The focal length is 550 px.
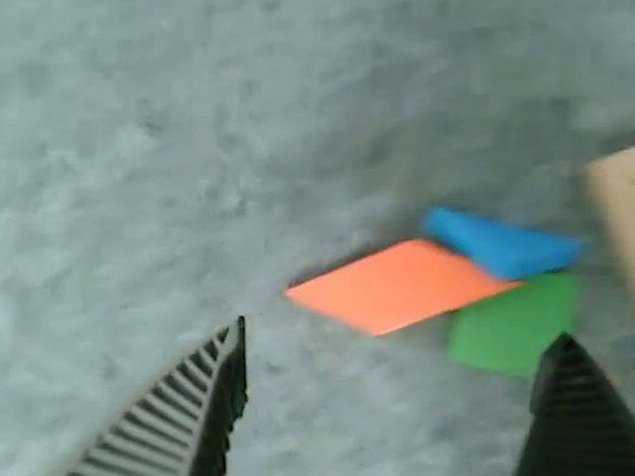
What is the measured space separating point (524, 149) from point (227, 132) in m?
0.10

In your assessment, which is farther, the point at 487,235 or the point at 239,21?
the point at 239,21

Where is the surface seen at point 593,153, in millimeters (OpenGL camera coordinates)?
(90, 27, -183)

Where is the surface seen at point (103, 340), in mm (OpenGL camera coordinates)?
(-79, -38, -205)

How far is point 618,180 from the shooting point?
17.4 centimetres

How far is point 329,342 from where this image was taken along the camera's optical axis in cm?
19.7

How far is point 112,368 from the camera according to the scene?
0.21m

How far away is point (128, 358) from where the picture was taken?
0.20 metres

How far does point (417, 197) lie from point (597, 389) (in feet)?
0.33

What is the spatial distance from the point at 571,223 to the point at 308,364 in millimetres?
101

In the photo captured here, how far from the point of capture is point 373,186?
0.629ft

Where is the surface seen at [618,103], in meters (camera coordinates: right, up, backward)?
(0.096, 0.043, -0.182)

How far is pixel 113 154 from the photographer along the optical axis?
0.660 feet

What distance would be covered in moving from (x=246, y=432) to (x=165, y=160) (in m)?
0.10

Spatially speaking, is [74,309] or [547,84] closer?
[547,84]

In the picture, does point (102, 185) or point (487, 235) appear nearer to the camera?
point (487, 235)

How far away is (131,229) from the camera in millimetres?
201

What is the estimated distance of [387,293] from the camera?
0.603ft

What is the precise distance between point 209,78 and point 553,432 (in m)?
0.16

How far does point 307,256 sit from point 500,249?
65mm

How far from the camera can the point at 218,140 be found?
19.7 cm
